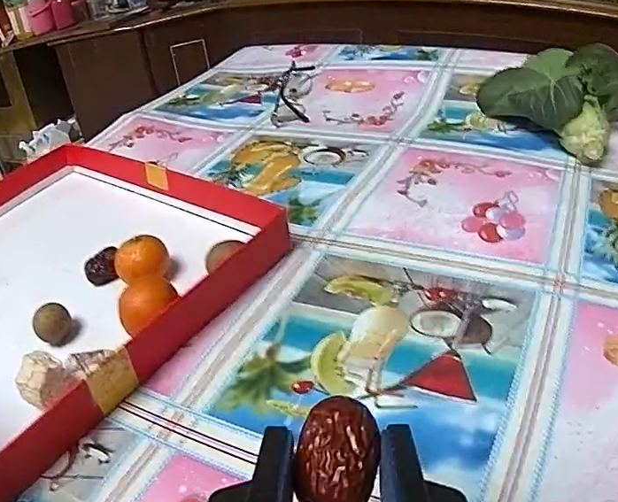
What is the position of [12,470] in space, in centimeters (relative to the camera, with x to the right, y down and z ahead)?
(-12.5, 8.8, 18.9)

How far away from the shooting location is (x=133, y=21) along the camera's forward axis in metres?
1.396

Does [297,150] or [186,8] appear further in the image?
[186,8]

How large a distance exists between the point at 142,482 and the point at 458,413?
0.432 ft

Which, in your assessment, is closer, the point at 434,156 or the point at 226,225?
the point at 226,225

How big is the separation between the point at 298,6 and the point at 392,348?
1.228 metres

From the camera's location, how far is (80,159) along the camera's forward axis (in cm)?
42.8

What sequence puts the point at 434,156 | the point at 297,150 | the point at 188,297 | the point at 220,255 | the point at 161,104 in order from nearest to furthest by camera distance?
the point at 188,297 → the point at 220,255 → the point at 434,156 → the point at 297,150 → the point at 161,104

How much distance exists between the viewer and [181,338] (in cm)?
25.8

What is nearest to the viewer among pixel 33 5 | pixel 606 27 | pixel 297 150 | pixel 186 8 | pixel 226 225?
pixel 226 225

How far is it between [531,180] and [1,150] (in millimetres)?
2348

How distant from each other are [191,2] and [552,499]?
158.5 cm

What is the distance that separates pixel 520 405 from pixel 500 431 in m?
0.016

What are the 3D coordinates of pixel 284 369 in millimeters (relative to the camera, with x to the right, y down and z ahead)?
(-11, 53, 240)

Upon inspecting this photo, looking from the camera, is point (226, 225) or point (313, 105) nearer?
point (226, 225)

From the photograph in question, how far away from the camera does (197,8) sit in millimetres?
1393

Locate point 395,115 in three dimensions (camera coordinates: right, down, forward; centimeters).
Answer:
(7.5, -12.1, 47.0)

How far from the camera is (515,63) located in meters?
0.492

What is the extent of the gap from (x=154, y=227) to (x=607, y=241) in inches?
11.12

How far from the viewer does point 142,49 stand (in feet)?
4.590

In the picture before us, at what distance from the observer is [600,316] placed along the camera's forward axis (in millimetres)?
238

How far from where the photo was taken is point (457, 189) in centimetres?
35.1

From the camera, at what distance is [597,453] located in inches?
7.06
